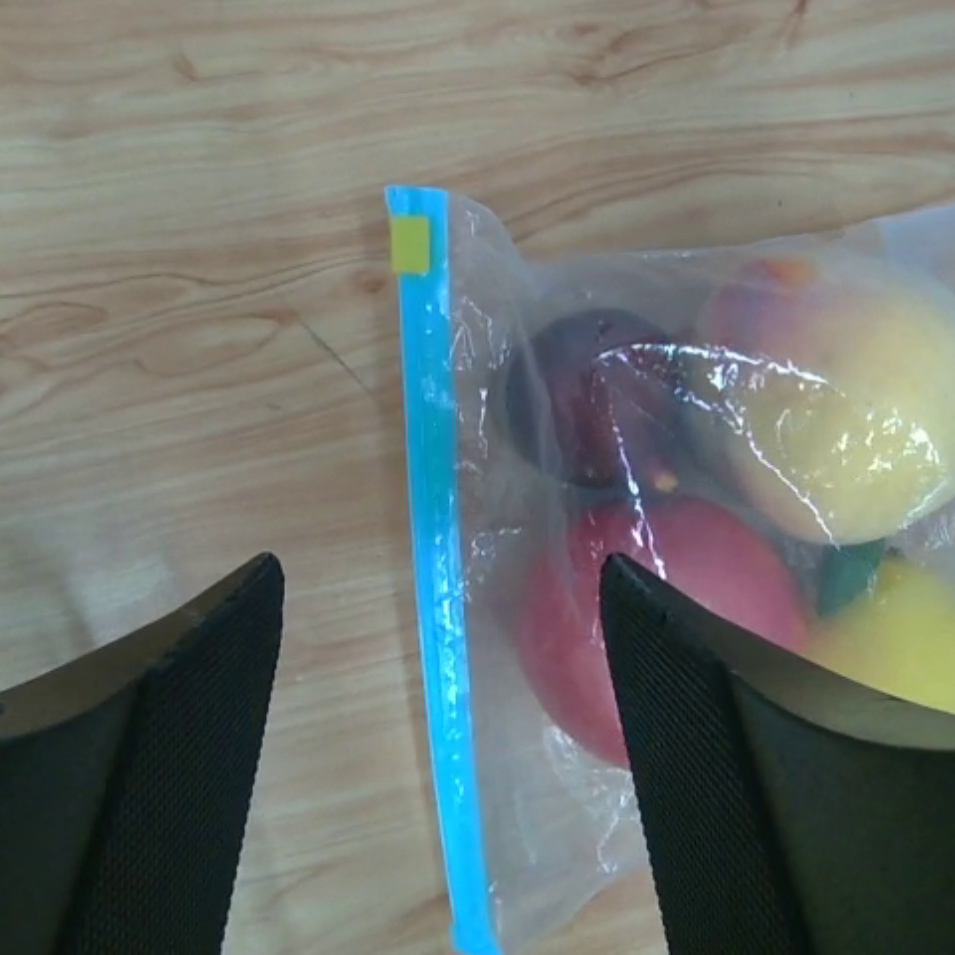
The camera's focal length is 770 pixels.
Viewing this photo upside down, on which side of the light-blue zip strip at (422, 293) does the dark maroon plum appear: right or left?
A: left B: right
A

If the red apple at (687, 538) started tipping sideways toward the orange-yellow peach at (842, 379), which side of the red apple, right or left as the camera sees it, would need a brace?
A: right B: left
A

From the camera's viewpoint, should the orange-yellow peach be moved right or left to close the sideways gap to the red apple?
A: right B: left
B

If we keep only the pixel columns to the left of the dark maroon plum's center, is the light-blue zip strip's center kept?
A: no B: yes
B

